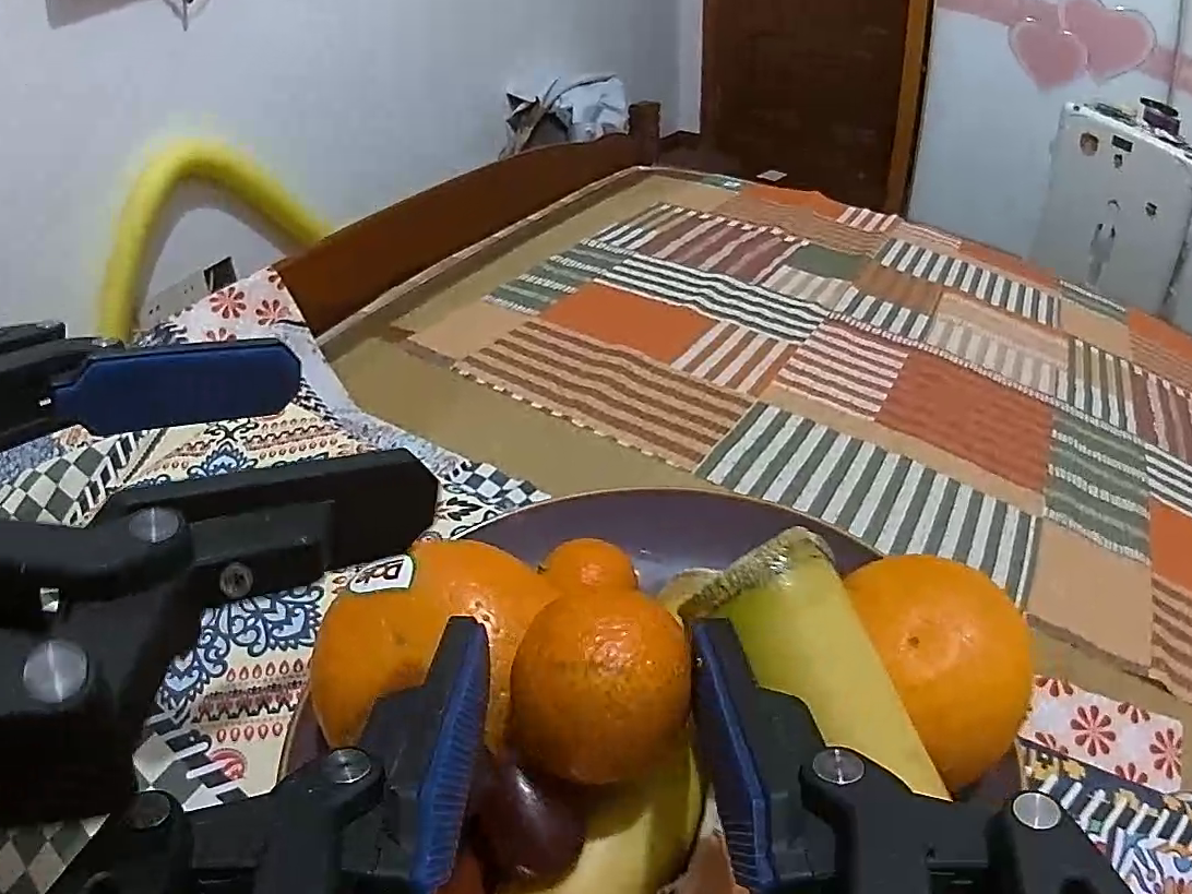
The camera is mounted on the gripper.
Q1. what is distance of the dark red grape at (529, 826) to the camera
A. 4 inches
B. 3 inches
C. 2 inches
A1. A. 4 inches

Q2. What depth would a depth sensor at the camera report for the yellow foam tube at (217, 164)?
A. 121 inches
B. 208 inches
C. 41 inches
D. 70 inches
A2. C. 41 inches

